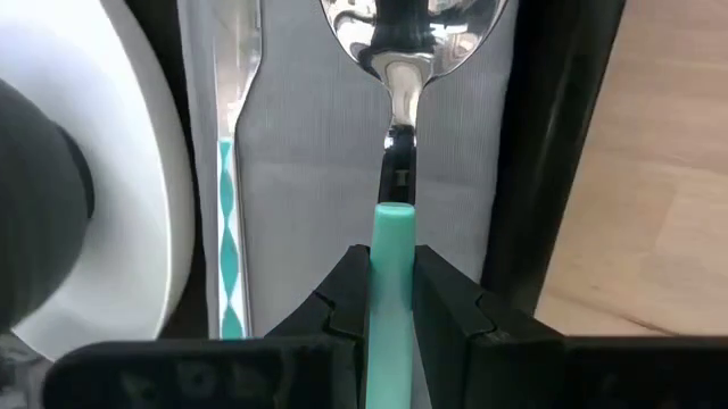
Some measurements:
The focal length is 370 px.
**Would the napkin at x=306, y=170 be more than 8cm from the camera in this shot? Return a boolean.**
True

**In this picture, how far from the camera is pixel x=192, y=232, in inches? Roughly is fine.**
Roughly 7in.

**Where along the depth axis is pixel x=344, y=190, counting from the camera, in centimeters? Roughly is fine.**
Roughly 14cm.

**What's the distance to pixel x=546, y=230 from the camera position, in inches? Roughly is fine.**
Roughly 4in.

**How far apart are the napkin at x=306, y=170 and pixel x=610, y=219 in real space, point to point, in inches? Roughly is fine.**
Roughly 4in.

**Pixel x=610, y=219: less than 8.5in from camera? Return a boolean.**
True

